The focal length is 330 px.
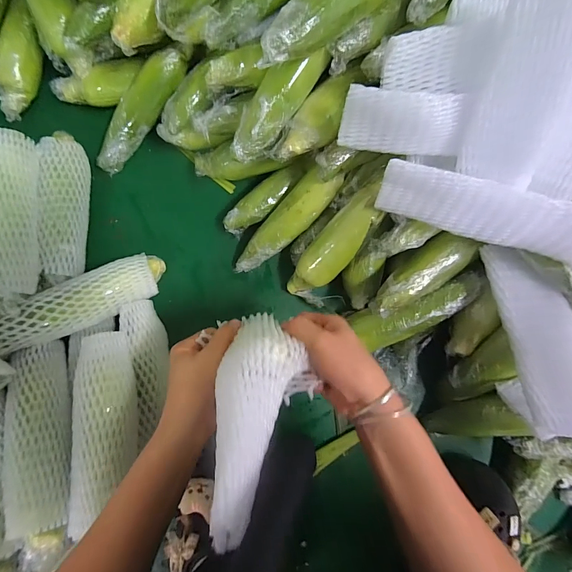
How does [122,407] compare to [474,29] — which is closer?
[474,29]

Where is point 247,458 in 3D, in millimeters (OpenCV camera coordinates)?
(-28, 116, 234)

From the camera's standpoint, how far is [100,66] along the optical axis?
448 millimetres

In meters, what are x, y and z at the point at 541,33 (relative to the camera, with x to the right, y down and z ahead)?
(0.199, -0.200, 0.261)

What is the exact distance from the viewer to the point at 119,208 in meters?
0.49

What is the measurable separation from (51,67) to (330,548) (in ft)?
2.77

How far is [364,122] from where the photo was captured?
0.34 meters

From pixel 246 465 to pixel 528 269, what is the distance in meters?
0.39

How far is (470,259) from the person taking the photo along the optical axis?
1.449 feet

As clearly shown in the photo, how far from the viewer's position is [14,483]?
13.48 inches

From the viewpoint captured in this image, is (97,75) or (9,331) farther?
(97,75)

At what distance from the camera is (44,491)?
1.152 ft

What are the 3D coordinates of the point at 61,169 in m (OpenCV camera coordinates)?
(-0.312, -0.163, 0.418)

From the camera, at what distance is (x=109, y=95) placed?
0.48 m

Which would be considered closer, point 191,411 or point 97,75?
point 191,411

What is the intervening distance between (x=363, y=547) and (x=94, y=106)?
2.590 ft

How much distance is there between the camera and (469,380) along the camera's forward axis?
0.47m

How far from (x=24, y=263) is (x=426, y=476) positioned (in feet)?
1.58

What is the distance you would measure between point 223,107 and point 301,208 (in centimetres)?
17.5

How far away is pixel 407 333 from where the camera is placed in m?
0.47

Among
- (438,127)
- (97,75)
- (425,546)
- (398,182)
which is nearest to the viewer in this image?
(425,546)

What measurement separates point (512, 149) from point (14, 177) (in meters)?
0.55

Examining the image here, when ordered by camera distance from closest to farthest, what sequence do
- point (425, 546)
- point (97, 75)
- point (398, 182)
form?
1. point (425, 546)
2. point (398, 182)
3. point (97, 75)
